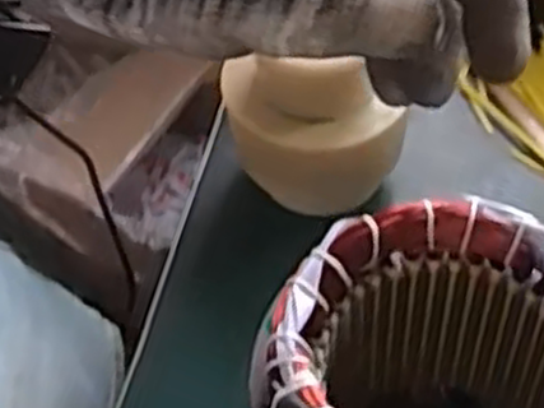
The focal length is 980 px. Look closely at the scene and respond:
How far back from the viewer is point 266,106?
56.3 cm

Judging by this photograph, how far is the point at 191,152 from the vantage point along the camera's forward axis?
1.383 meters

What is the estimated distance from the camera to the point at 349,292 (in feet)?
1.382

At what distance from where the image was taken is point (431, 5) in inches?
9.84

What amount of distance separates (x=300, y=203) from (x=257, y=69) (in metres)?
0.092

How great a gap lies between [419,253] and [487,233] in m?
0.034

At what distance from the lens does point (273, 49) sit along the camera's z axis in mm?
254

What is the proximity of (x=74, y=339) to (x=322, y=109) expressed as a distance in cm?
21.7

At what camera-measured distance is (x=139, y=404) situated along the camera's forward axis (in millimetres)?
552

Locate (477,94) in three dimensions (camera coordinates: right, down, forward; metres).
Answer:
(0.144, -0.076, 0.676)

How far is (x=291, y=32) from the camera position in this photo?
0.818 feet

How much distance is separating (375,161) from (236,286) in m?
0.112

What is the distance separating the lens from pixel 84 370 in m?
0.629

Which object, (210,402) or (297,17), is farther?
(210,402)

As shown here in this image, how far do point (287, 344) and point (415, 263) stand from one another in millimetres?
83

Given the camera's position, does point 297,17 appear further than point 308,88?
No

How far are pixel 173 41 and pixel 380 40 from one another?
5.4 centimetres

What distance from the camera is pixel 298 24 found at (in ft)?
0.813

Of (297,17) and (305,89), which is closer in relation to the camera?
(297,17)

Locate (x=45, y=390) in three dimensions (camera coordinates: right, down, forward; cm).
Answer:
(-12.9, 10.7, 58.2)

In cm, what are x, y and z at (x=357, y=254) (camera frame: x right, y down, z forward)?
(3.7, 2.1, 41.7)
